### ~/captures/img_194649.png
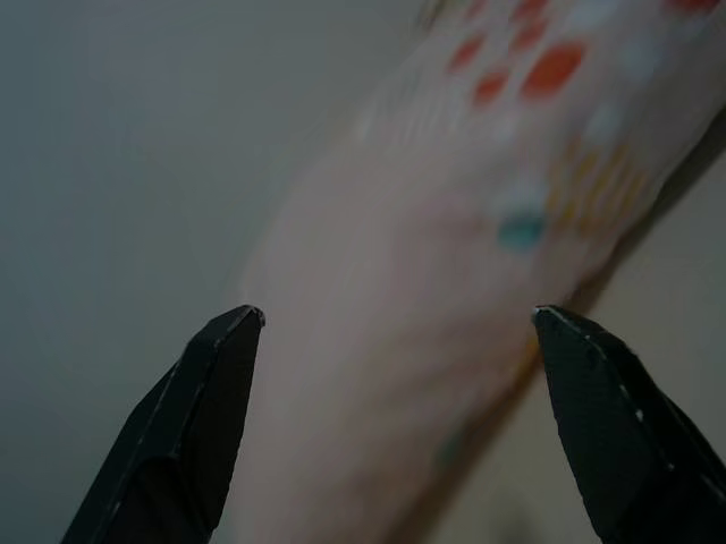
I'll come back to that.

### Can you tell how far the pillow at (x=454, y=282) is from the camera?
Approximately 24 centimeters.

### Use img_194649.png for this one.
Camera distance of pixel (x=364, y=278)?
Approximately 26 centimeters.

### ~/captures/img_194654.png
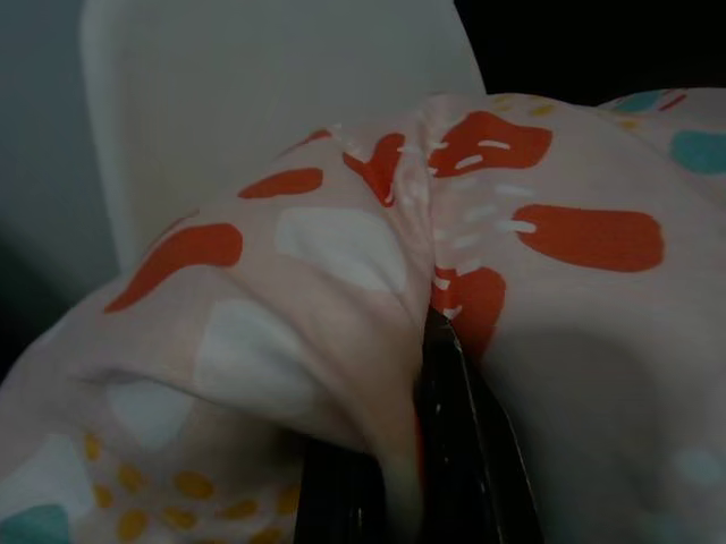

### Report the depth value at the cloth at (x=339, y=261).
Approximately 8 centimeters.

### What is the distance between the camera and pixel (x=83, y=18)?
Approximately 27 centimeters.

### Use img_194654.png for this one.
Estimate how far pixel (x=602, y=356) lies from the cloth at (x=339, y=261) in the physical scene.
Approximately 5 centimeters.

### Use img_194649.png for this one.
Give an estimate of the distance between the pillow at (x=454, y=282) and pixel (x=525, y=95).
Approximately 11 centimeters.

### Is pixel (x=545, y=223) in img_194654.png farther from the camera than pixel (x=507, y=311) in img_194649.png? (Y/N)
N.

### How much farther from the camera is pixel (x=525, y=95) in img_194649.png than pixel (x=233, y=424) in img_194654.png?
18 centimeters.

